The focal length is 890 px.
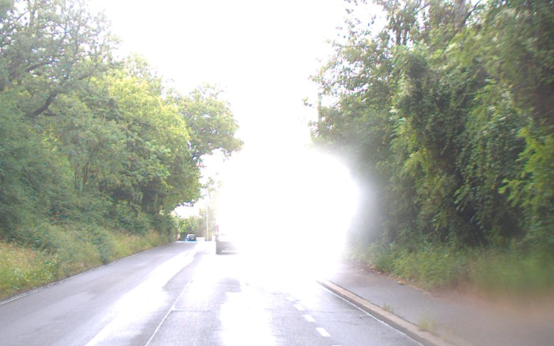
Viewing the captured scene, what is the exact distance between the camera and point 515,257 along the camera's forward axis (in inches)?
604

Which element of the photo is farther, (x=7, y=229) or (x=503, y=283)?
(x=7, y=229)

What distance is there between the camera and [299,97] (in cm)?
2831

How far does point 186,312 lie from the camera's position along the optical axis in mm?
15075

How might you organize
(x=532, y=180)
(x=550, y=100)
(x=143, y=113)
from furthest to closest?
(x=143, y=113) > (x=532, y=180) > (x=550, y=100)

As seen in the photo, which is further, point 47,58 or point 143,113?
point 143,113

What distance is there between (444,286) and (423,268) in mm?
1896

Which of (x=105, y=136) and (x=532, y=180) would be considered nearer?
(x=532, y=180)

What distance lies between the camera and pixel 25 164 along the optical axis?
2756 cm

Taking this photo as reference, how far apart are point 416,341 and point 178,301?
6.81 m

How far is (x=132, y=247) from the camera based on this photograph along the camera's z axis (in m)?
50.9

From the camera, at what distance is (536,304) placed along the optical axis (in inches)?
528

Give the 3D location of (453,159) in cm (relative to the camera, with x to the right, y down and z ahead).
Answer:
(413, -28, 2098)

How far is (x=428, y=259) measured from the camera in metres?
19.8

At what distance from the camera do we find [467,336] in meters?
11.3

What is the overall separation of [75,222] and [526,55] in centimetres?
3040

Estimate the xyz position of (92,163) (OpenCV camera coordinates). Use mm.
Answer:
(-9154, -451, 43861)

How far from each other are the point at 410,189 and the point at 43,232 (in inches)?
510

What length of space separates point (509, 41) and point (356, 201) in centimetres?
2228

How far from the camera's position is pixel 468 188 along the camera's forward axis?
17.6 meters

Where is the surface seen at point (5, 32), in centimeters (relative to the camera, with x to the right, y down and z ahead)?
(-967, -477, 3148)

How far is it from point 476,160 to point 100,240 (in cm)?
2530

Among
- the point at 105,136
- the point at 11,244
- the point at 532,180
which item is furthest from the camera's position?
the point at 105,136
